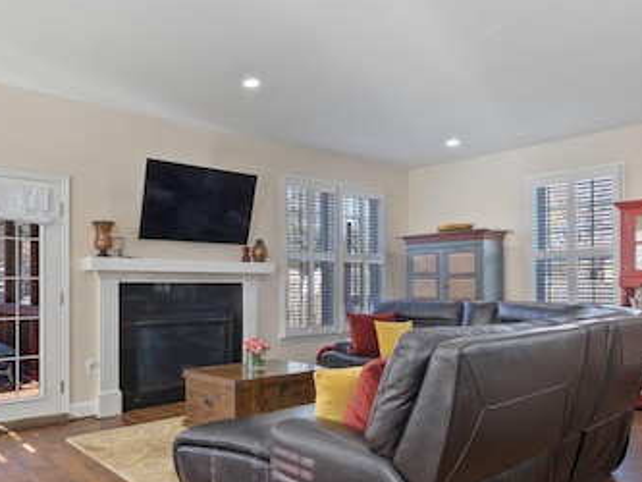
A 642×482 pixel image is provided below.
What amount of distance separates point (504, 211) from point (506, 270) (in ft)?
2.27

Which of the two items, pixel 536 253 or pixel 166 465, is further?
pixel 536 253

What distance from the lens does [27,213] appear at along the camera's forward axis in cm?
396

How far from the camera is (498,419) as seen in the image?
6.42 ft

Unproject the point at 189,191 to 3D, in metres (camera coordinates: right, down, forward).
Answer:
(-1.24, -0.45, 5.03)

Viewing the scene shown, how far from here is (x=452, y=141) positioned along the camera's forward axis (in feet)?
20.6

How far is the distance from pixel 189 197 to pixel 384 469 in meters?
3.68

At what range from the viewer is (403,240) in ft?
23.2

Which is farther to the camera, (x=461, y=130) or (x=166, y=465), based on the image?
(x=461, y=130)

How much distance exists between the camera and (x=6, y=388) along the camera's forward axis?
3792 millimetres

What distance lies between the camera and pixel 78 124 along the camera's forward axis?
436 cm

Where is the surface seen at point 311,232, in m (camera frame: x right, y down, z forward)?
(-0.15, -0.08, 6.40)

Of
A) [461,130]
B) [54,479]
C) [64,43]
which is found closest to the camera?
[54,479]

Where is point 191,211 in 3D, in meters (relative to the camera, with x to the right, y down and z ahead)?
(-1.24, -0.28, 5.07)

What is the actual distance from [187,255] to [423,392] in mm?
3699

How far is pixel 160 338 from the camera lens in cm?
479

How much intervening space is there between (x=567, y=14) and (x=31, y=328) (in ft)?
13.6

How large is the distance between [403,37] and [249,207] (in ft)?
8.15

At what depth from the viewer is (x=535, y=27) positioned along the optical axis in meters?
3.63

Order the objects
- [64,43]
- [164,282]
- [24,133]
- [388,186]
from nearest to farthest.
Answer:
[64,43], [24,133], [164,282], [388,186]

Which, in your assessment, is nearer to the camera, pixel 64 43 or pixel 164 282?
pixel 64 43

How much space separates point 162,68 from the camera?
3828 mm

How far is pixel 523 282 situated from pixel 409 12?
411 centimetres
